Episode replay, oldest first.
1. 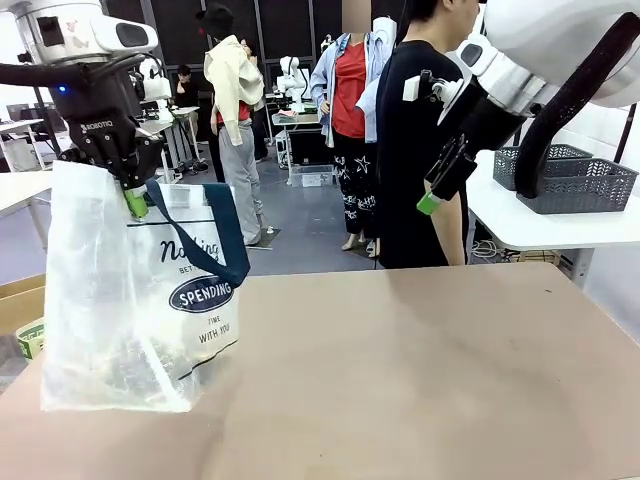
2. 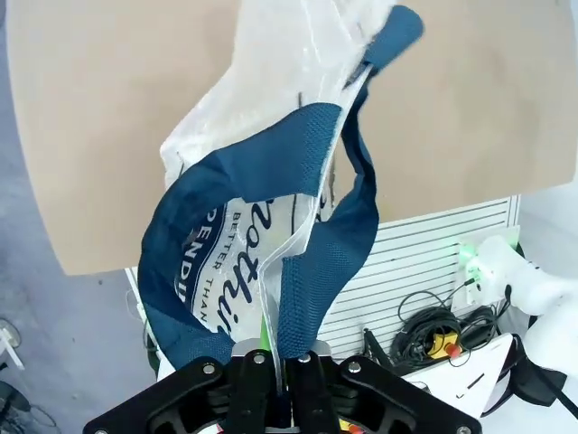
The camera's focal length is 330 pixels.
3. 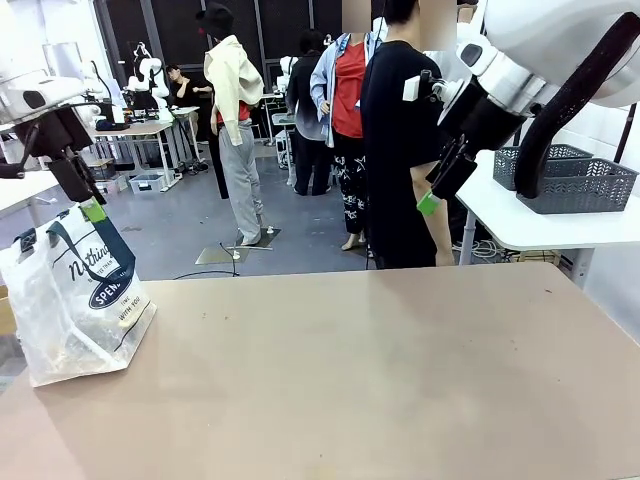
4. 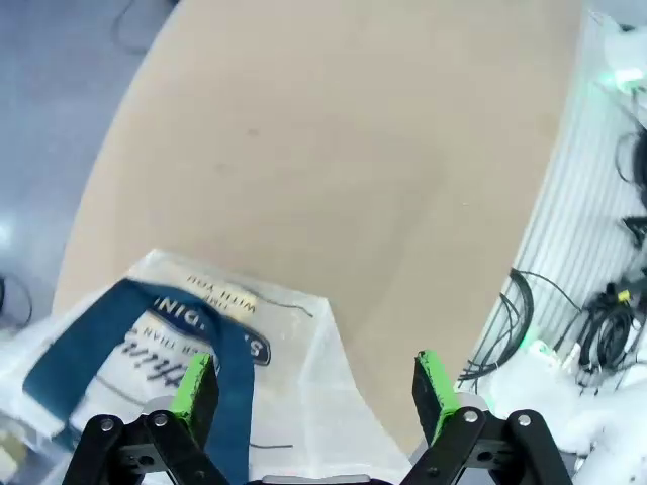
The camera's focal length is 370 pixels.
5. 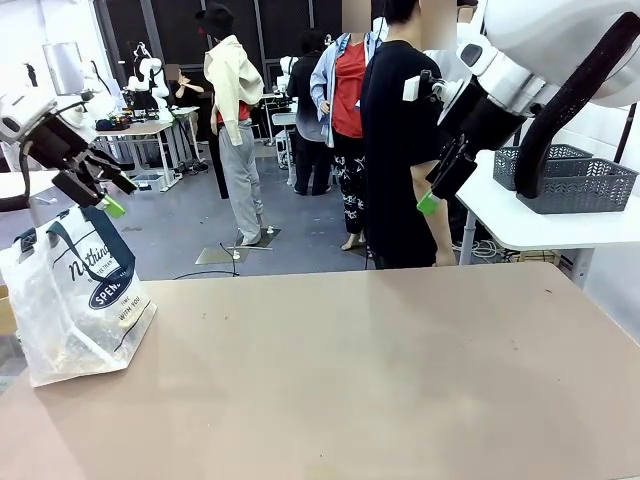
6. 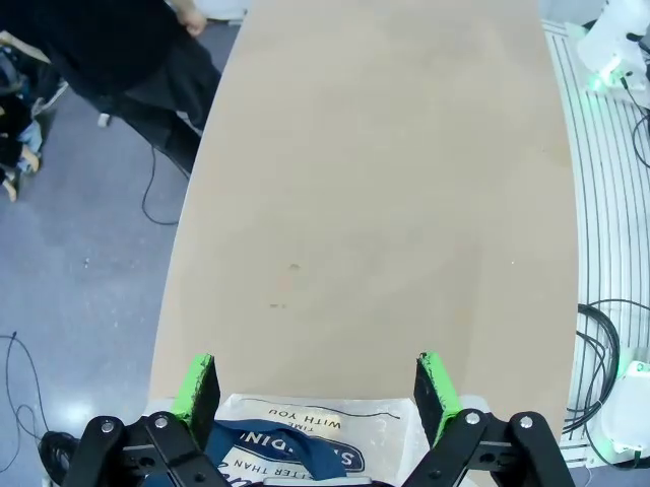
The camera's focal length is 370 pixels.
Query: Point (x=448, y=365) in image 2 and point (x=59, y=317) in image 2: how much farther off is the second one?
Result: Approx. 27.1 inches.
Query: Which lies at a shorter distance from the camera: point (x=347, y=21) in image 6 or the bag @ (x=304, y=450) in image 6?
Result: The bag @ (x=304, y=450) in image 6.
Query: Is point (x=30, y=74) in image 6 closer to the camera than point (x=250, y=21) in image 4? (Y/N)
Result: N.
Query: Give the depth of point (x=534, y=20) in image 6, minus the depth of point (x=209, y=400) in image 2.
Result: 18.0 inches.
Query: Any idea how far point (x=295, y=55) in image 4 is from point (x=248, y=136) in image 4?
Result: Approx. 5.0 inches.
